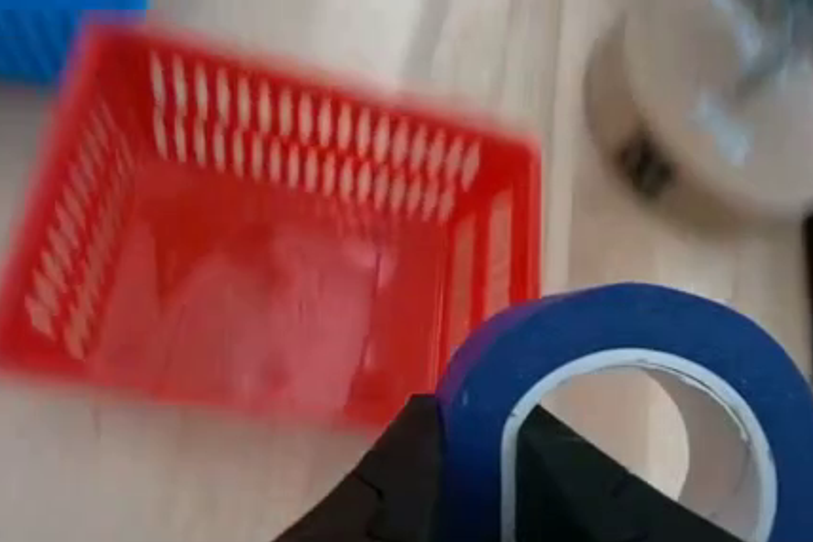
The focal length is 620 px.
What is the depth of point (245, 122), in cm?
21.7
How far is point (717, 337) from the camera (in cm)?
9.8
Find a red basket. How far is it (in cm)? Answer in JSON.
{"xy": [278, 236], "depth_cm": 23.9}
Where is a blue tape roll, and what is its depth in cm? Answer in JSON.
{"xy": [629, 324], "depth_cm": 9.7}
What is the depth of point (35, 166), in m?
0.22
